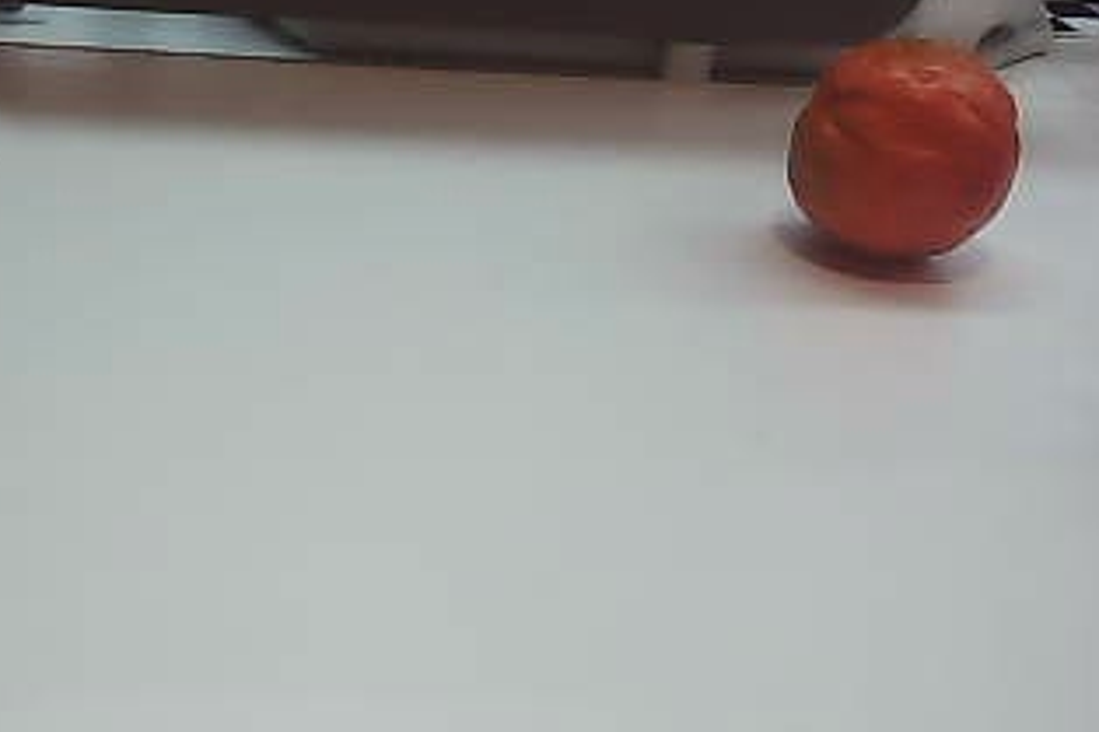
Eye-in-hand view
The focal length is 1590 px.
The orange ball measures 3 in across.
